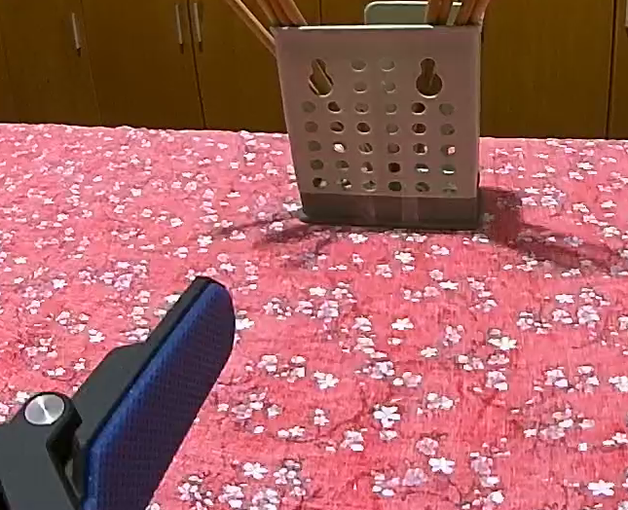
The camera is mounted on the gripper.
**what depth is the spot at pixel (572, 49) at
A. 134 cm B. 81 cm**
A

**what depth is the spot at pixel (403, 350) at
A. 31 cm B. 15 cm**
A

**what depth is the spot at pixel (369, 159) at
A. 39 cm B. 68 cm C. 117 cm D. 202 cm**
A

**what depth is the spot at pixel (330, 354) at
A. 58 cm B. 18 cm C. 32 cm**
C

**what depth is the spot at pixel (304, 324) at
A. 19 cm B. 6 cm C. 11 cm D. 34 cm**
D

**what depth is the spot at pixel (505, 107) at
A. 95 cm B. 147 cm**
B

**Between the spot at pixel (505, 107) and the spot at pixel (330, 354), how far is it?
A. 280 cm B. 593 cm C. 63 cm D. 132 cm**
D

